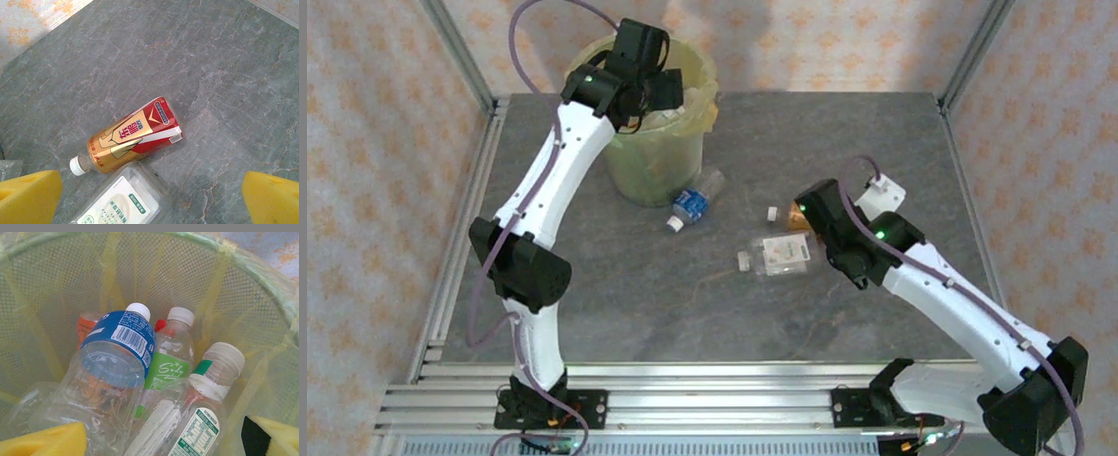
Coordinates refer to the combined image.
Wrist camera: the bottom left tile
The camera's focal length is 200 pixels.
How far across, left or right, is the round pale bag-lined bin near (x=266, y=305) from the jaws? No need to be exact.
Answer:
right: 8 centimeters
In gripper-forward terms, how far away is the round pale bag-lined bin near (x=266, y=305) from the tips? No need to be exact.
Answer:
10 centimeters
